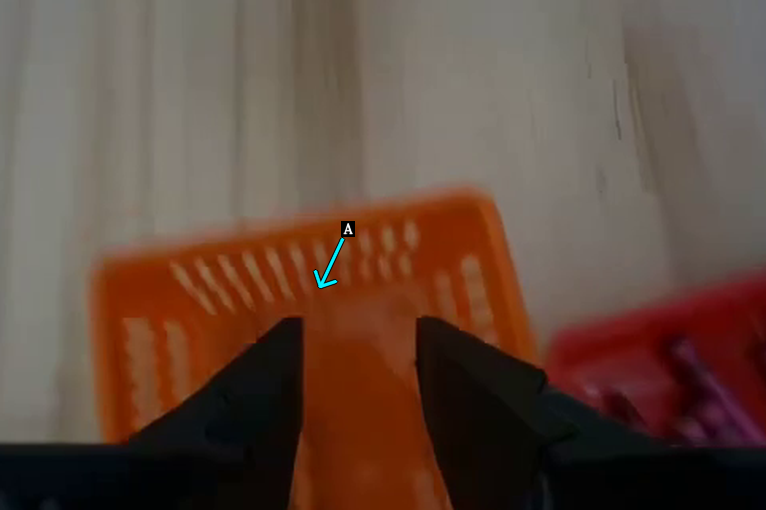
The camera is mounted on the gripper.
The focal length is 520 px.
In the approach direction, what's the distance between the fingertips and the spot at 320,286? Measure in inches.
2.9 in
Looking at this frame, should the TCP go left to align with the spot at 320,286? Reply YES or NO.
YES
